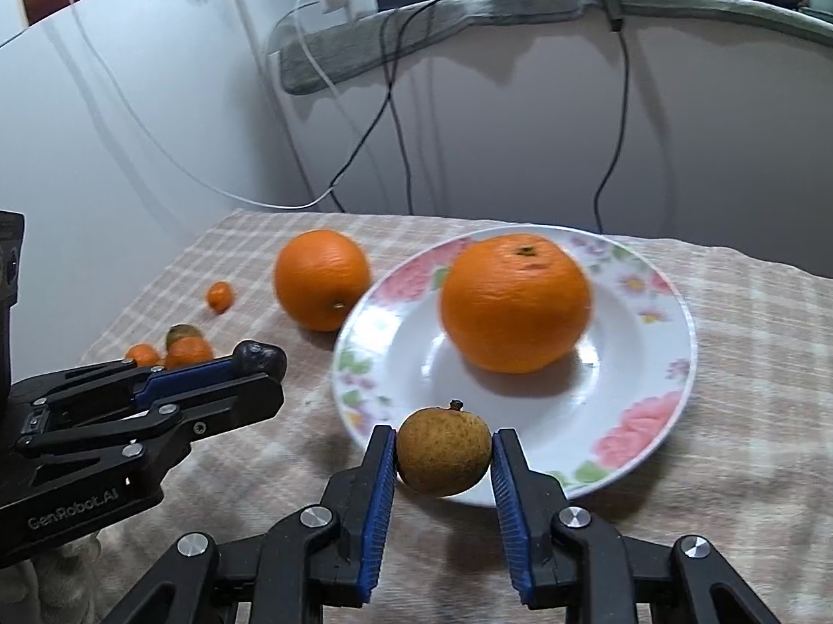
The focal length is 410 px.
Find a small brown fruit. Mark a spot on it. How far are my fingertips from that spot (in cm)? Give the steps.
Where the fingertips would meet: at (443, 449), depth ≈ 12.9 cm
Small brown fruit: at (444, 459), depth ≈ 10.7 cm
Forward = object depth − fingertip depth = 10.7 − 12.9 = -2.2 cm
Right of the fingertips ≈ 0.0 cm
Down from the fingertips ≈ -0.4 cm
Total distance = √(forward² + right² + down²) = √((-2.2)² + 0.0² + (-0.4)²) = 2.2 cm
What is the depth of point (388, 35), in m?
0.371
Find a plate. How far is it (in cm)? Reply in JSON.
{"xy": [669, 369], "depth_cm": 16.1}
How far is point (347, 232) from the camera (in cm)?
36.5
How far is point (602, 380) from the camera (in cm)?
18.9
